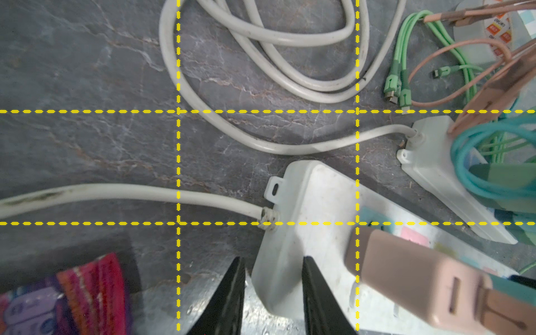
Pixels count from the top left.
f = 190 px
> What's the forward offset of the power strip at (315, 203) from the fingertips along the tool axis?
1.9 cm
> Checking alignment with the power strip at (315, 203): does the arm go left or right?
Right
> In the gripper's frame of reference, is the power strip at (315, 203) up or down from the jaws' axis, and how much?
Up by 2.4 cm
